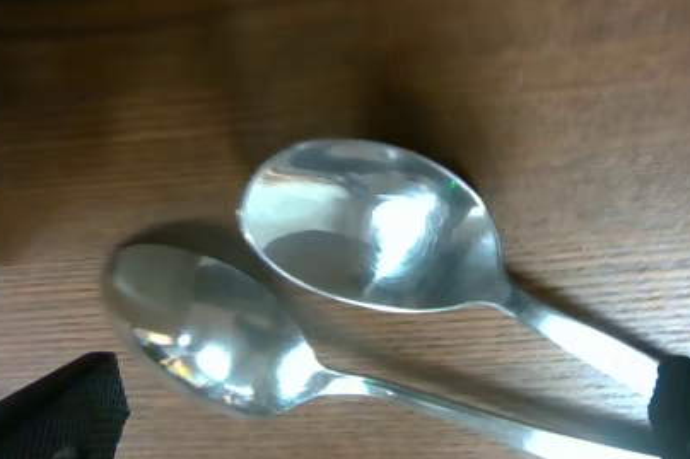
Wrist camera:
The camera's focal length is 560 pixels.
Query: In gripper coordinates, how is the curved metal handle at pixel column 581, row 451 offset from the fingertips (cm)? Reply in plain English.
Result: The move that takes the tool tip to the curved metal handle at pixel column 581, row 451, in its own frame, is 5.5 centimeters to the right, 6.0 centimeters down and 3.5 centimeters forward.
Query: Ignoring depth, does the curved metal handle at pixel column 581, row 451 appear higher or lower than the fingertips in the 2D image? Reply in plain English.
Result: The curved metal handle at pixel column 581, row 451 is lower in the 2D image.
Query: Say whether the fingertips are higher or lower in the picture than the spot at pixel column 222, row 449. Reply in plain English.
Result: In the picture, the fingertips appear higher than the spot at pixel column 222, row 449.
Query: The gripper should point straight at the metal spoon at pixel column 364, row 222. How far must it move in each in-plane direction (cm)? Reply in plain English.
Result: In the plane perpendicular to the gripper's axis, the tool must move to align with the metal spoon at pixel column 364, row 222 by 0.4 centimeters to the left and 1.0 centimeters up.
